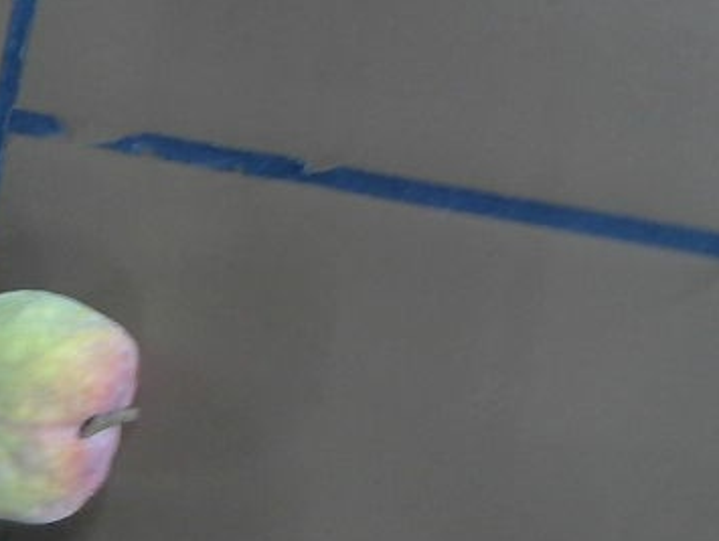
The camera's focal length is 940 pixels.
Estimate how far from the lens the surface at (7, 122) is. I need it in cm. 39.2
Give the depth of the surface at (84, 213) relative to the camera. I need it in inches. 15.2
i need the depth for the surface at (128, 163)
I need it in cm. 38.3
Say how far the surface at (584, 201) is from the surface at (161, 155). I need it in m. 0.169
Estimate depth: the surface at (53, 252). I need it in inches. 15.2
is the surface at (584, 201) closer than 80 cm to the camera Yep
